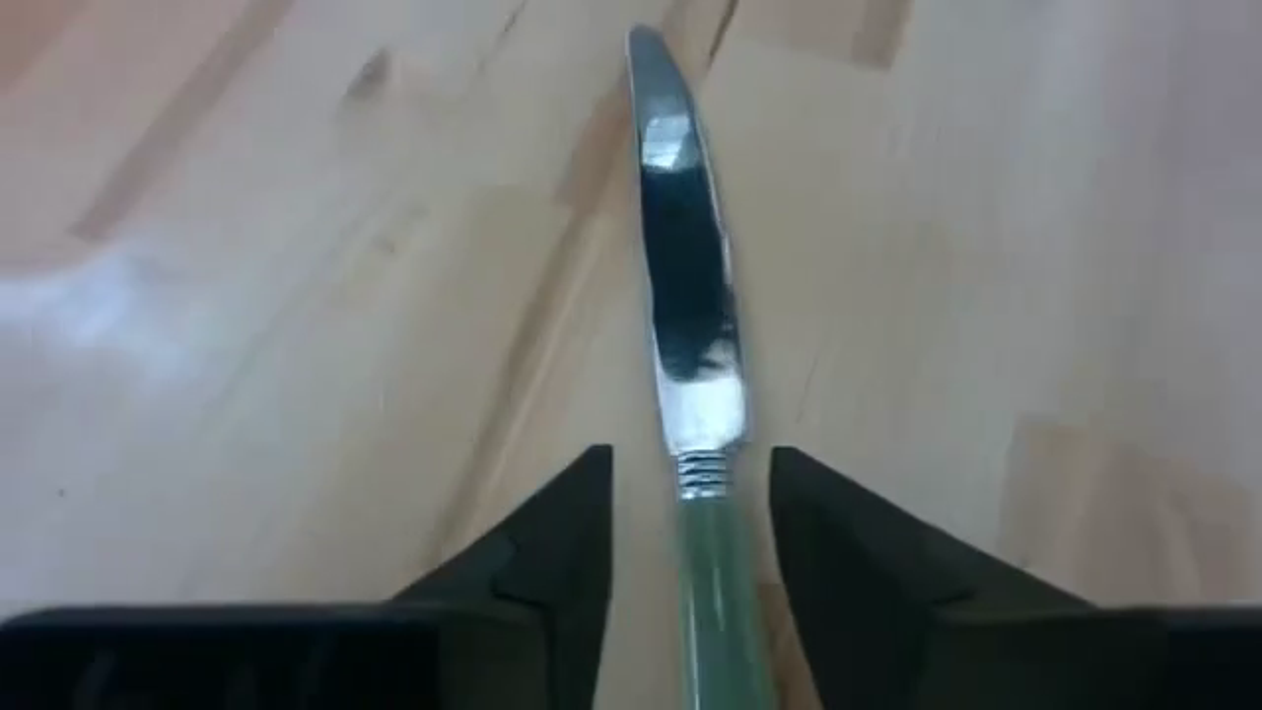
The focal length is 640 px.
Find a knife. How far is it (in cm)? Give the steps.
Pixel: (695, 336)
Edges: (656, 372), (740, 364)
Span in pixels = sqrt((740 - 656)^2 + (372 - 364)^2) = 84 px
Physical span ≈ 1.7 cm
Depth = focal length * physical span / span in pixels = 640 * 1.7 / 84 = 13.0 cm
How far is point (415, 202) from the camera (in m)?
0.152
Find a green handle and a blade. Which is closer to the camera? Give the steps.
Green handle: pixel (724, 647), depth ≈ 11.2 cm
Blade: pixel (685, 239), depth ≈ 14.0 cm
Depths: 11.2 < 14.0
Closer: green handle
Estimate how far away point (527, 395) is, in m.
0.134
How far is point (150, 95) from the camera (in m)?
0.168
